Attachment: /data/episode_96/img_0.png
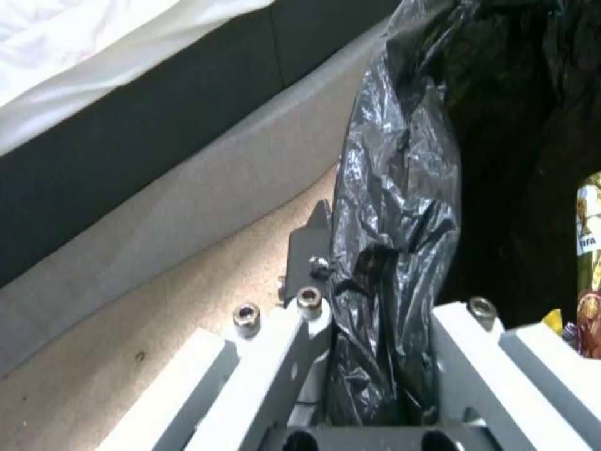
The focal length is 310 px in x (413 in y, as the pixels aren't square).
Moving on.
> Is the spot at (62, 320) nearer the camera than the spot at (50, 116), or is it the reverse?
The spot at (50, 116).
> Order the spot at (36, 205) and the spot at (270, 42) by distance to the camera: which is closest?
The spot at (36, 205).
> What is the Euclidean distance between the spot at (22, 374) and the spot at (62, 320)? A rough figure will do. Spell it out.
Three inches.
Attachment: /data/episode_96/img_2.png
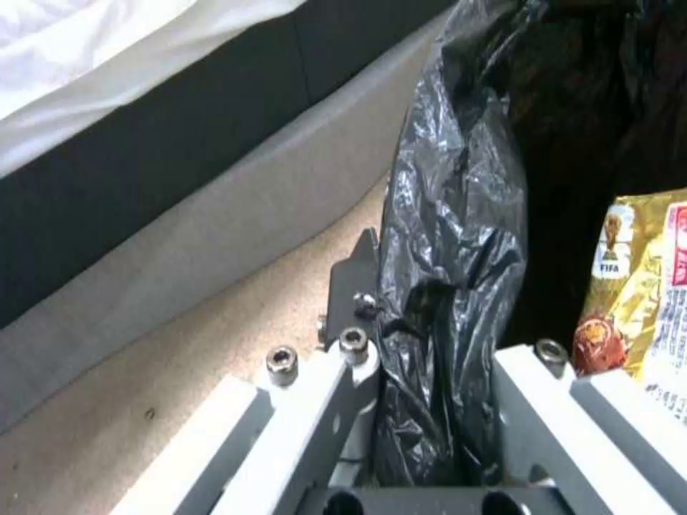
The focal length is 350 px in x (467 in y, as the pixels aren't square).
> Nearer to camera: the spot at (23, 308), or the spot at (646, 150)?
The spot at (646, 150).
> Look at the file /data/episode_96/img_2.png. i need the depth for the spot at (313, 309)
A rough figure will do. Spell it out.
Nineteen inches.
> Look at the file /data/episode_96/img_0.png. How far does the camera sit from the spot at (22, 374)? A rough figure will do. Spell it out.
Nineteen inches.
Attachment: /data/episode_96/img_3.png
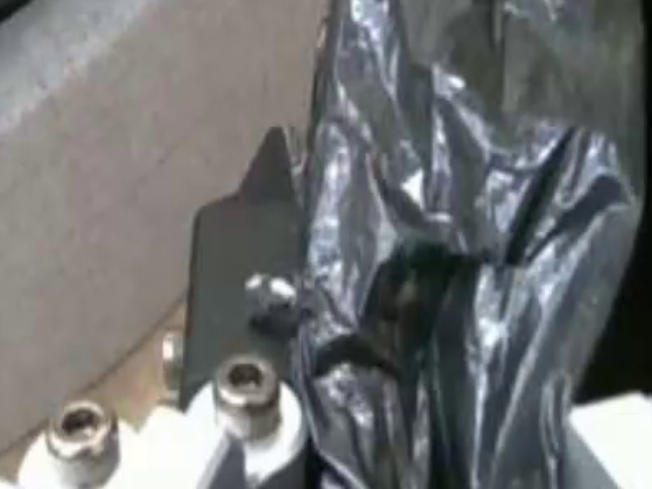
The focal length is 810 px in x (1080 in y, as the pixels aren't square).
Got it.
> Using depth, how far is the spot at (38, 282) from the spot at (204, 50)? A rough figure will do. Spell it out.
Four inches.
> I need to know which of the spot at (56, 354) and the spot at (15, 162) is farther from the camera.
The spot at (56, 354).
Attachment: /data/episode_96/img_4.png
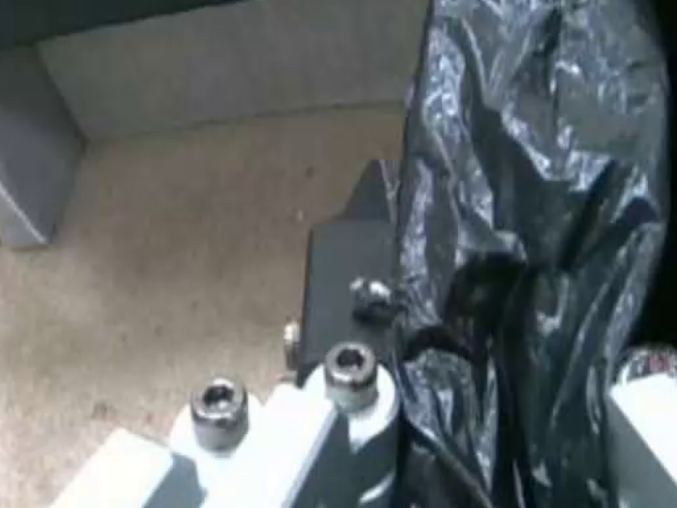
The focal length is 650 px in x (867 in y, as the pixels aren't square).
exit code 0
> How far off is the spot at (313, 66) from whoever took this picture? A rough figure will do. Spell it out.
Twenty-three inches.
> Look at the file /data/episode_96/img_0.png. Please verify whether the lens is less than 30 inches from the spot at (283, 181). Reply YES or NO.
YES.
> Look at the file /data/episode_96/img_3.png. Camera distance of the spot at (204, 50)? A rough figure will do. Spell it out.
Fourteen inches.
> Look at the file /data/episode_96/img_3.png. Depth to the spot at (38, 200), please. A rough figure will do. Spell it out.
Thirteen inches.
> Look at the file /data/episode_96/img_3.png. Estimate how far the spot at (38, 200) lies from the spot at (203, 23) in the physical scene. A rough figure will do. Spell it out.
Four inches.
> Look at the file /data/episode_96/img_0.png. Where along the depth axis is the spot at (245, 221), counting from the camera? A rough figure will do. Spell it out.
Twenty-two inches.
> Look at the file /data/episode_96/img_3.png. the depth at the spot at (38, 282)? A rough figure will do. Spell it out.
Thirteen inches.
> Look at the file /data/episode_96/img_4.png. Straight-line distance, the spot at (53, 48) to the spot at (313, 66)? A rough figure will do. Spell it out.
Ten inches.
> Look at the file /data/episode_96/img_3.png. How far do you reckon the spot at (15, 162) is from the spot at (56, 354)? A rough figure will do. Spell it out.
Three inches.
